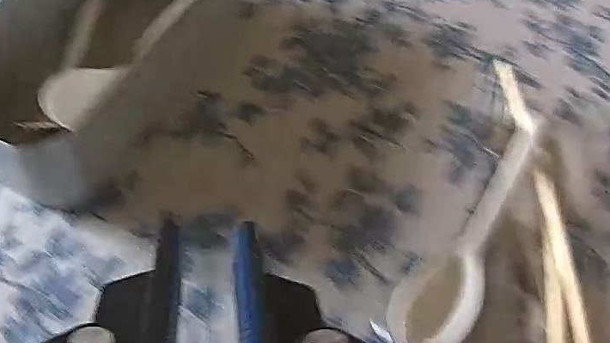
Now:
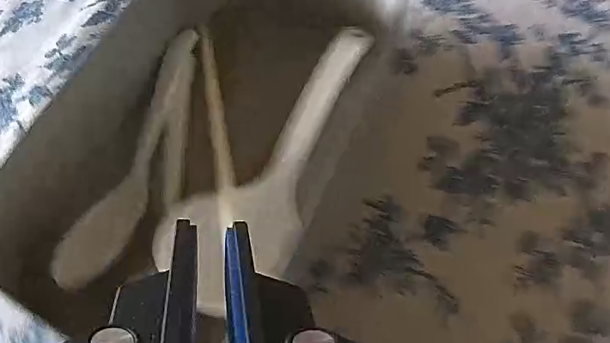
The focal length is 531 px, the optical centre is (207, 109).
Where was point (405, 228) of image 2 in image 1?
[224, 109]
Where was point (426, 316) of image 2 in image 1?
[228, 163]
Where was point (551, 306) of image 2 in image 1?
[327, 167]
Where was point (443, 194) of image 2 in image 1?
[259, 91]
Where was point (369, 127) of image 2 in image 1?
[211, 48]
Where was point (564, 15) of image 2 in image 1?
out of view
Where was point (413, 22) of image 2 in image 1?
out of view
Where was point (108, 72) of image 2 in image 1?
out of view
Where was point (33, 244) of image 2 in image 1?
out of view
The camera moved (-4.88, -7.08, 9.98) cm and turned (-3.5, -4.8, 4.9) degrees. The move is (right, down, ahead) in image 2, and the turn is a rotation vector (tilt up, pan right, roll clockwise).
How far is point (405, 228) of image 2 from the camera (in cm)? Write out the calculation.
Same point in image 1: (224, 109)
Lens distortion: too large to triangulate
Estimated depth ≈ 20.7 cm
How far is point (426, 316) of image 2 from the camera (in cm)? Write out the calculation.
Same point in image 1: (228, 163)
Lens distortion: too large to triangulate
Estimated depth ≈ 18.3 cm
